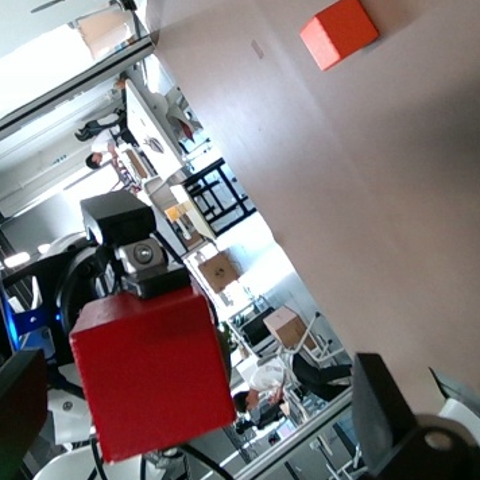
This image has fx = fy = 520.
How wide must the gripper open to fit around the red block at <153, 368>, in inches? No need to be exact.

About 3 inches.

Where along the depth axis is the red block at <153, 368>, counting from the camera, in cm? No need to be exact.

About 25 centimeters.

